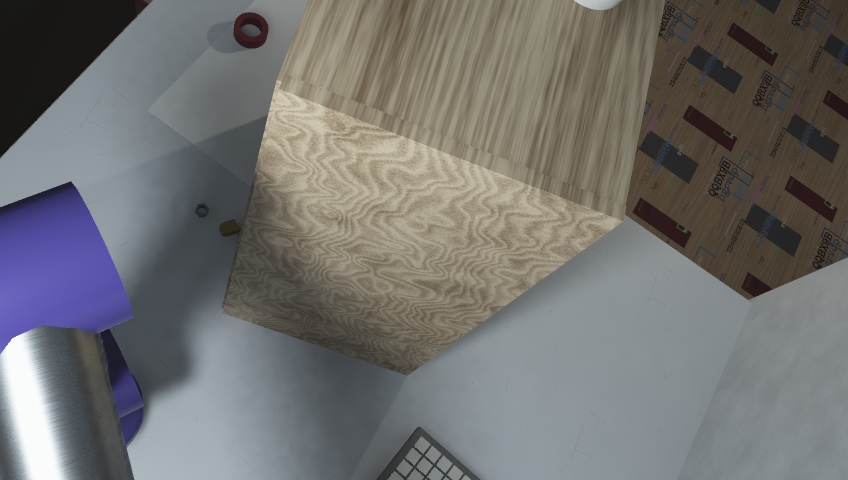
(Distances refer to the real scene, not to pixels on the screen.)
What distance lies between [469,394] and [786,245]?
4.770ft

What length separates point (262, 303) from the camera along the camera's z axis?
1.051 meters

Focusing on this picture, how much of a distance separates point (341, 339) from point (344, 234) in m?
0.344

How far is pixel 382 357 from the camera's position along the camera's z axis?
1.129m

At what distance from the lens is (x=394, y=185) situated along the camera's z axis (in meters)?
0.671

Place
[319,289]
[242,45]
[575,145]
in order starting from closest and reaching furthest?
1. [575,145]
2. [319,289]
3. [242,45]

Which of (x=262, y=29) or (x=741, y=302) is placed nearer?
(x=262, y=29)

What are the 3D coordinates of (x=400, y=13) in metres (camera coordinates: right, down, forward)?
(-0.017, -0.164, 0.632)

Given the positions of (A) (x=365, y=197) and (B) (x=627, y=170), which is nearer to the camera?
(B) (x=627, y=170)

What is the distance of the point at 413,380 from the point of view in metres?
1.180

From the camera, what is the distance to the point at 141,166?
1.173 meters

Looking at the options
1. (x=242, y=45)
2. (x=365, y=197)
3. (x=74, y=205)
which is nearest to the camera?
(x=74, y=205)

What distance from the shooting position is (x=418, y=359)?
1093mm

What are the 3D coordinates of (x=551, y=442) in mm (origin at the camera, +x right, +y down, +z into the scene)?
(175, 279, 1205)

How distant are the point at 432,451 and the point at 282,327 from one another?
25.3cm

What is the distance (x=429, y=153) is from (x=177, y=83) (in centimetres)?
72.4

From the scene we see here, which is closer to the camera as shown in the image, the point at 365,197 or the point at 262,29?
the point at 365,197

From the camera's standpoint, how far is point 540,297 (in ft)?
4.173

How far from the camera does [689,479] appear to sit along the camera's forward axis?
3.954ft

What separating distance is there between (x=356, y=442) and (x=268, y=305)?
22.3cm

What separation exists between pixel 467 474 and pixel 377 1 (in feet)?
2.321

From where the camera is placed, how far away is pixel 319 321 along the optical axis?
1.056 m

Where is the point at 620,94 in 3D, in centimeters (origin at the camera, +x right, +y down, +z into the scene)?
(14.9, -11.0, 66.3)
